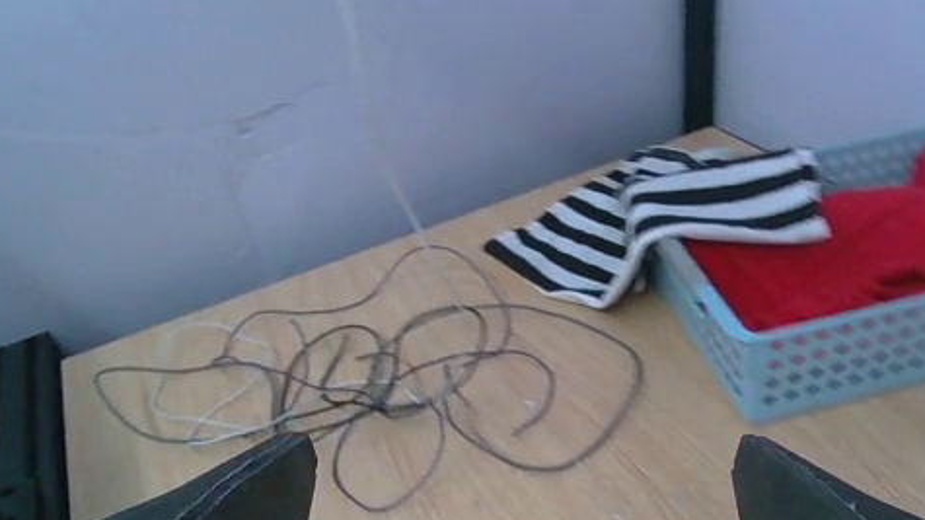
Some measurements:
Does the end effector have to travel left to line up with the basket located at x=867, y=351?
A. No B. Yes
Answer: A
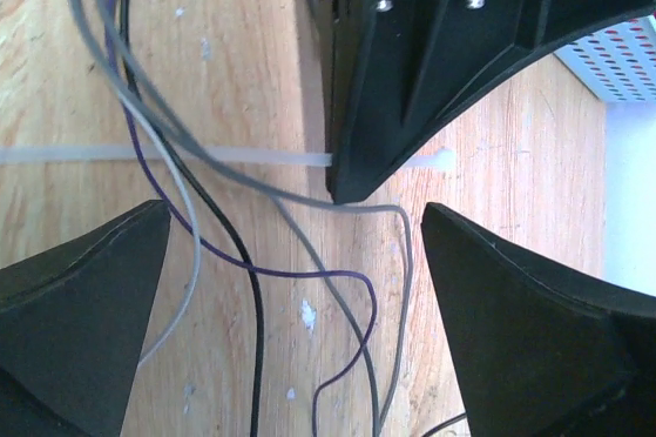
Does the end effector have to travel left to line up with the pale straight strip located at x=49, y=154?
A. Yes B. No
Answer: A
